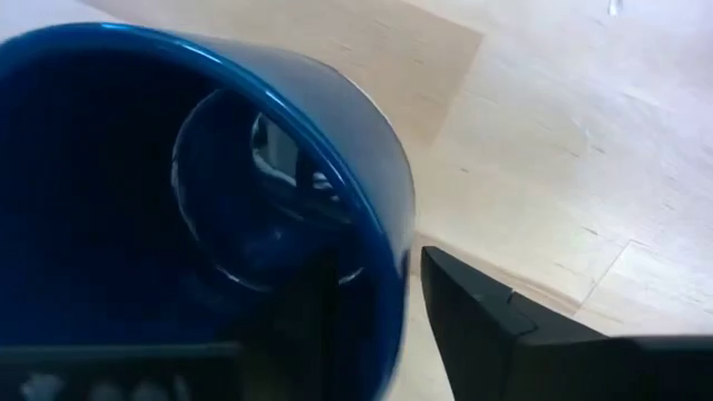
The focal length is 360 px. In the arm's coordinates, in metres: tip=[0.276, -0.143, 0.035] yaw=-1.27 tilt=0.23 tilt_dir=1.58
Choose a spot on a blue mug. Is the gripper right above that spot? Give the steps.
Blue mug: at (162, 230)
Spot straight below the gripper: (389, 260)
Offset right in the picture ≈ -0.091 m
Offset up in the picture ≈ -0.004 m
Picture right, in the arm's axes = (cos(yaw), sin(yaw)) = (cos(-1.27), sin(-1.27)) = (0.296, -0.955)
Picture up, in the arm's axes = (-sin(yaw), cos(yaw)) = (0.955, 0.296)
Move = offset right × picture right + offset up × picture up = -0.091 × (0.296, -0.955) + (-0.004) × (0.955, 0.296) = (-0.031, 0.086) m
New position = tip + move = (0.276, -0.143) + (-0.031, 0.086) = (0.245, -0.057) m
Distance to move = √((-0.031)² + 0.086²) = 0.091 m
Lined up (within 0.02 m)? 0.091 ≥ 0.02, so no
